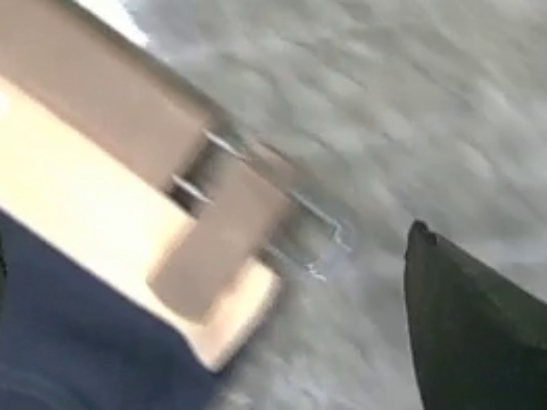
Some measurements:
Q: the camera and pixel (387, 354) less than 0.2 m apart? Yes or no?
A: no
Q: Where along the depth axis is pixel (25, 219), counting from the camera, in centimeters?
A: Roughly 26.2 cm from the viewpoint.
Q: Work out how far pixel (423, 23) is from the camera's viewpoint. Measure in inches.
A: Pixel (423, 23) sits about 9.3 in away.
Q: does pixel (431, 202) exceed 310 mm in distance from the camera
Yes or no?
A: no
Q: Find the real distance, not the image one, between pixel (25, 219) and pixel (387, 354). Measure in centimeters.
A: 12.3 cm or so.
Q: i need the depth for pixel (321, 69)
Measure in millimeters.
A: About 245 mm from the camera.
